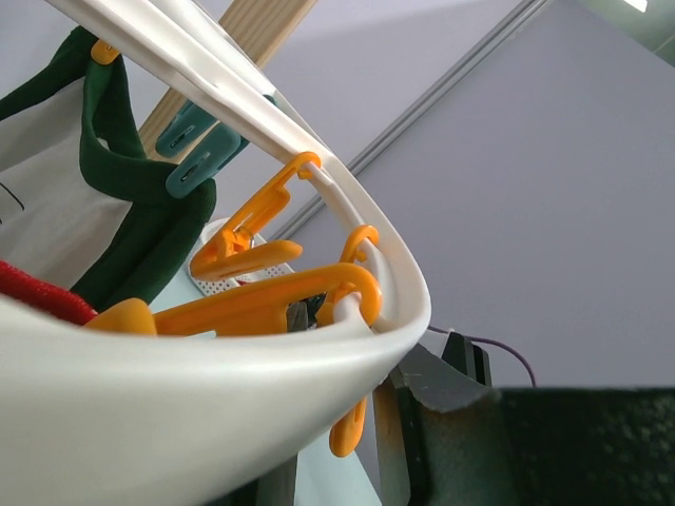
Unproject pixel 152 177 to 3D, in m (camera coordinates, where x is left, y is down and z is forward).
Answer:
(0.089, -0.043, 0.205)

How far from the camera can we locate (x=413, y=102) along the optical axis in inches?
37.38

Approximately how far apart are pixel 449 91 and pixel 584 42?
0.934ft

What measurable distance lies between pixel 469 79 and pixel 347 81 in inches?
12.18

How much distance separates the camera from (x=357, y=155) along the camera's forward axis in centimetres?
98.7

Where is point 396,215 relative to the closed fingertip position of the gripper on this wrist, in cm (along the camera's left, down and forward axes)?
(-14.7, -12.9, 79.1)

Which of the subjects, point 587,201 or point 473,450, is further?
point 587,201

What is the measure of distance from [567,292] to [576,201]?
0.18 metres

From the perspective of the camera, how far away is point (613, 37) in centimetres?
81.8

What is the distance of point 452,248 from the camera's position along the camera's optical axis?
866 millimetres

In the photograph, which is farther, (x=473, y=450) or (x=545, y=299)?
(x=545, y=299)

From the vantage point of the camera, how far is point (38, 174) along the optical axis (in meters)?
0.24

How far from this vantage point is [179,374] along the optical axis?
5.3cm

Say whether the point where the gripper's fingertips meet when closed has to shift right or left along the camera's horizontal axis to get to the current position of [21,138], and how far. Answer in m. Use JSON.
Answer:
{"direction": "left", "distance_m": 0.195}

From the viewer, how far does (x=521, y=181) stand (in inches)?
32.81

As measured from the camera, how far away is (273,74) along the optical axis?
733 millimetres

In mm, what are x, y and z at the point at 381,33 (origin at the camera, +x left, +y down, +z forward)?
(-95, -445, 780)

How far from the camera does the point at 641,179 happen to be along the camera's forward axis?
0.75 meters

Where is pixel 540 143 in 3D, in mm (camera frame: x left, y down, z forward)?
(-428, -249, 833)

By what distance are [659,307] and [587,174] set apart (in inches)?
10.69

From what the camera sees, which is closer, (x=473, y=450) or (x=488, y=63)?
(x=473, y=450)

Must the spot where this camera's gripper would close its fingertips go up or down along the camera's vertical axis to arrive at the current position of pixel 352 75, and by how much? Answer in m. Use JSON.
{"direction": "up", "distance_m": 0.396}

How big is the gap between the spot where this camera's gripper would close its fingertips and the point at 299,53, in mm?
703

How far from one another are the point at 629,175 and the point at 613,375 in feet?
1.21

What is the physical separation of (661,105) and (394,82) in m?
0.51
